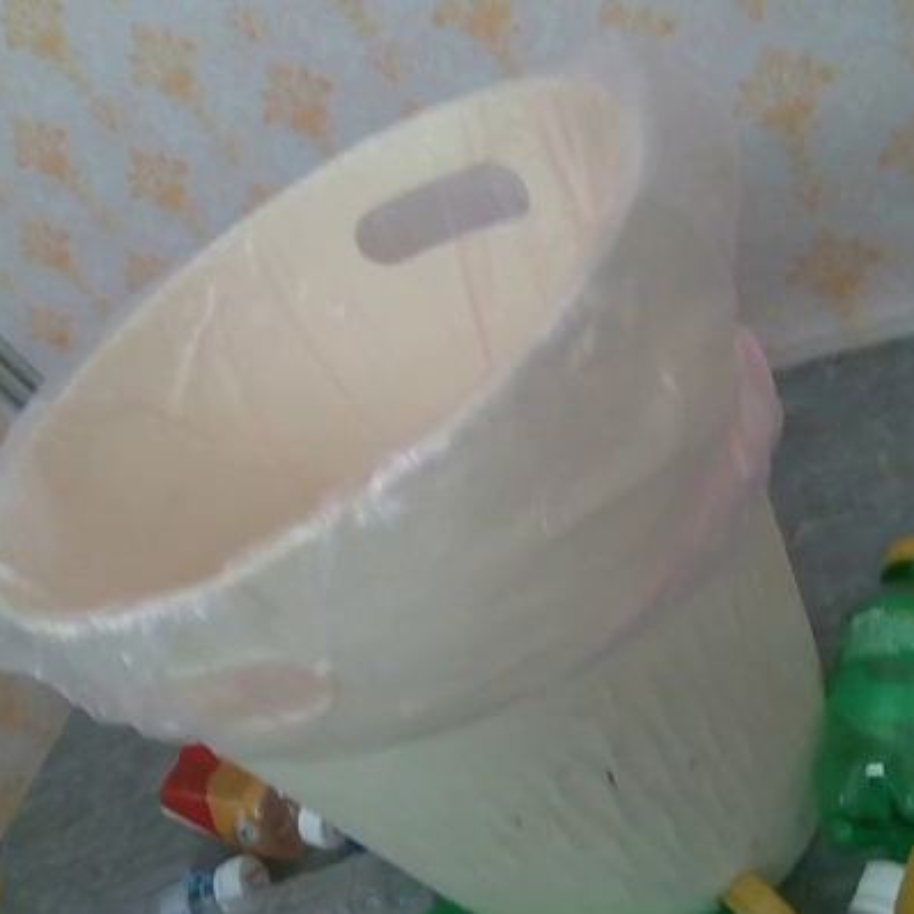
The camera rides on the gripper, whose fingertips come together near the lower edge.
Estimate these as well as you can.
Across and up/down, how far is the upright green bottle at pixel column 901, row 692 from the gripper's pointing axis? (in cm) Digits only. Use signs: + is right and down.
[+18.5, +14.1]
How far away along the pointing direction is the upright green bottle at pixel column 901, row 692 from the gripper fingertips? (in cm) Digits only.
23.2
